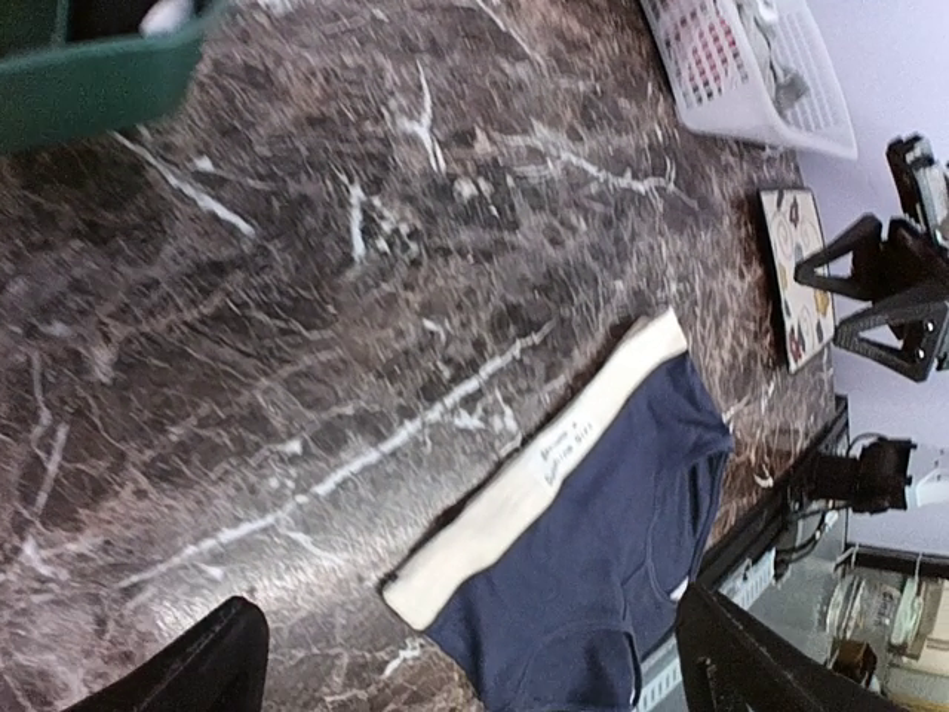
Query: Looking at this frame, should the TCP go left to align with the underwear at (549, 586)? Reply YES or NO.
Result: NO
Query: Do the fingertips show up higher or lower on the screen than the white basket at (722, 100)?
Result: lower
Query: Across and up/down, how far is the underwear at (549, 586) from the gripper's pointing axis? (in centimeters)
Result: right by 5.2 cm; down by 16.7 cm
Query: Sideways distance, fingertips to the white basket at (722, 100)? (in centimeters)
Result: right by 21.3 cm
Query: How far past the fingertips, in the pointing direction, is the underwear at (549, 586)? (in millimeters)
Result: 152 mm
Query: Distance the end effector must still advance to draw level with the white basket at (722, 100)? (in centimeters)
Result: 34.4 cm
